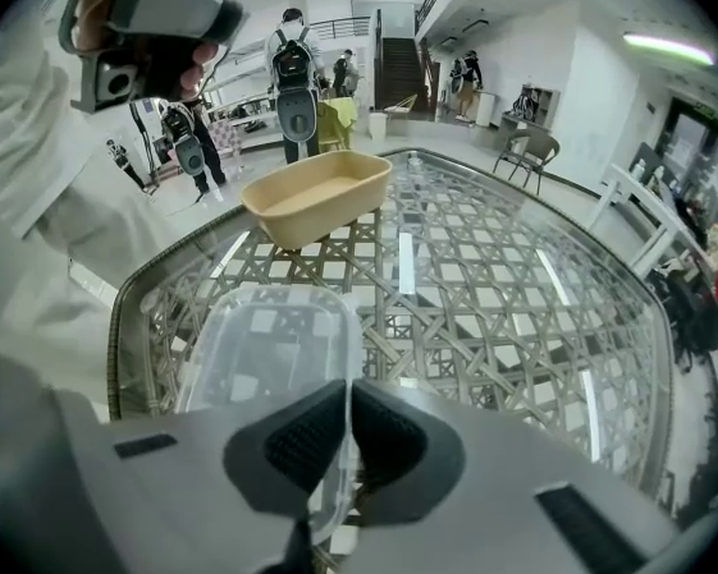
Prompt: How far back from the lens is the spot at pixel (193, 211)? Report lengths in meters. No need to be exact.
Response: 1.7 metres.

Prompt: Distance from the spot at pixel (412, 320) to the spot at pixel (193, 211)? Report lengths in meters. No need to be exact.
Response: 2.6 metres.

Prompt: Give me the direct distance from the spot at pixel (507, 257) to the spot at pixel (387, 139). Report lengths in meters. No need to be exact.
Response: 3.3 metres.

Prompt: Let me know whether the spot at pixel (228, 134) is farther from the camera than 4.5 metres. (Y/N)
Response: N.

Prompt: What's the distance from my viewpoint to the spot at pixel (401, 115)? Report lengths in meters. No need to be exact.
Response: 2.4 metres.

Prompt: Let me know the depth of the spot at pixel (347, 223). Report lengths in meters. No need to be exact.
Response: 0.2 metres.

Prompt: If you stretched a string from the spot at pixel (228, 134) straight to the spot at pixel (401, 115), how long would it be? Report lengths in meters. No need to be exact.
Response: 2.6 metres.

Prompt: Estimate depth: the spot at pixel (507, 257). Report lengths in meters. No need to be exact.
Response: 0.2 metres.

